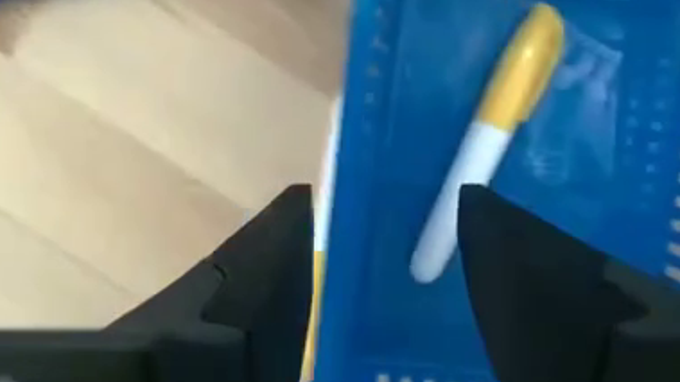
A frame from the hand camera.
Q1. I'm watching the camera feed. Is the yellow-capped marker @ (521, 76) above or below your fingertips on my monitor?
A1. above

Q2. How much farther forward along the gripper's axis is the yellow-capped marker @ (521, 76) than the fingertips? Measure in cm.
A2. about 6.2 centimeters

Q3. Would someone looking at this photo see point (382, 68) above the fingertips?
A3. yes

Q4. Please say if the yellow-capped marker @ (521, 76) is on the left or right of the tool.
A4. right

